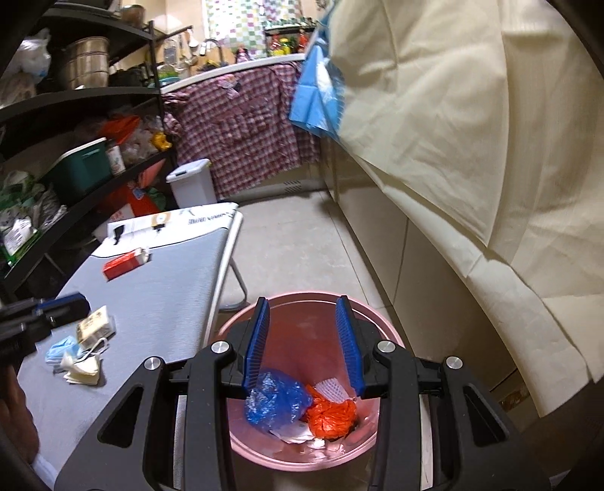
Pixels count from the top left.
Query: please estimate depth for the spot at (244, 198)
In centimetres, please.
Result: Approx. 134.0 centimetres
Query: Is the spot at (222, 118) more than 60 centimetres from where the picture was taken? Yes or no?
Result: Yes
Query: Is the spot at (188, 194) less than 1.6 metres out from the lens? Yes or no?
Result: Yes
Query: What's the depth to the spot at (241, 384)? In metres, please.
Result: Approx. 0.063 metres
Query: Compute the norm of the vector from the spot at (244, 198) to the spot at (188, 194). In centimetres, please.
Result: Approx. 37.2 centimetres
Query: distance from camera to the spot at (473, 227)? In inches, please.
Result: Approx. 5.7 inches
